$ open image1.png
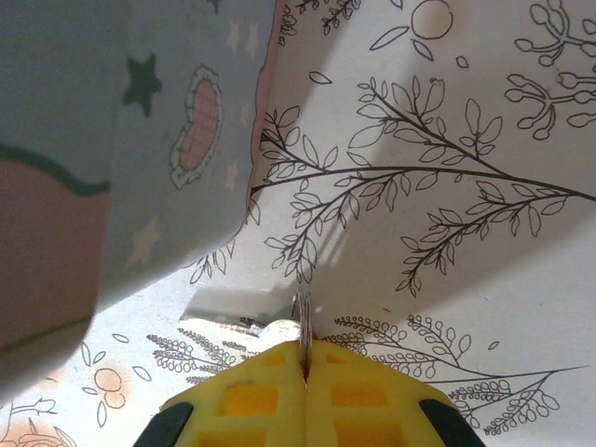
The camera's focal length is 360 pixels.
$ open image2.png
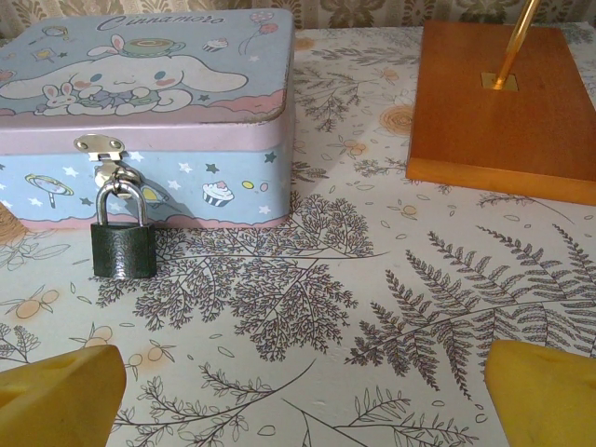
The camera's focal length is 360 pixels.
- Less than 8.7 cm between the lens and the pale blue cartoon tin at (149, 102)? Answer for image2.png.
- nope
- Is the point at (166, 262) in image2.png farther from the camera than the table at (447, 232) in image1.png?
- yep
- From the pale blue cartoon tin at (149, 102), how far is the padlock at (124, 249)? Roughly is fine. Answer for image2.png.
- 7 cm
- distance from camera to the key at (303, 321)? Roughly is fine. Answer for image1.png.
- 9 cm
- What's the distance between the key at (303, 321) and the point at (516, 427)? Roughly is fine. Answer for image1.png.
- 6 cm
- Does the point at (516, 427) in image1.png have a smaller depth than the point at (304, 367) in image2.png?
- yep
